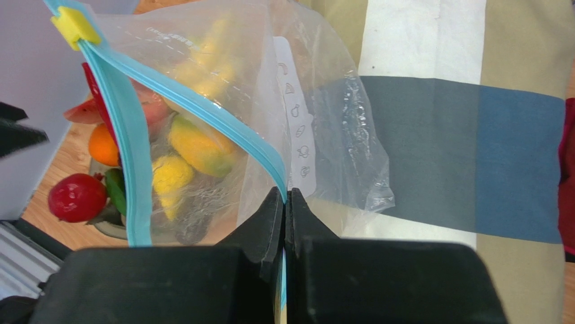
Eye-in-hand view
pixel (46, 17) camera distance = 571 mm
direct distance pixel (526, 16)–pixel (46, 17) = 798 mm
more distant of pixel (64, 195) / pixel (24, 260) = pixel (24, 260)
pixel (526, 16) z distance from camera = 330 mm
